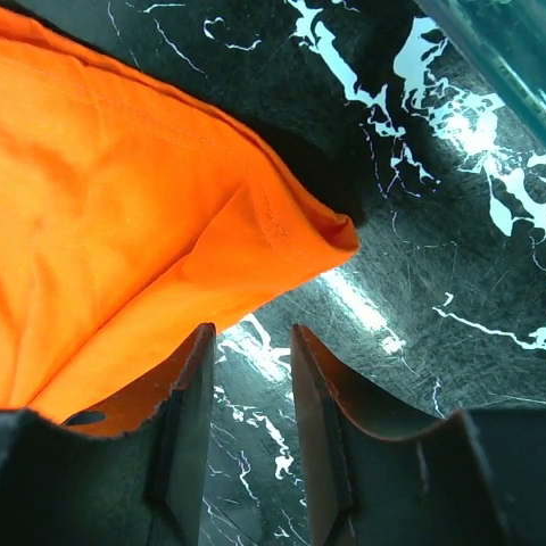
What is the fingertip distance to the orange cloth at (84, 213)? [centimetres] Number only. 11.9
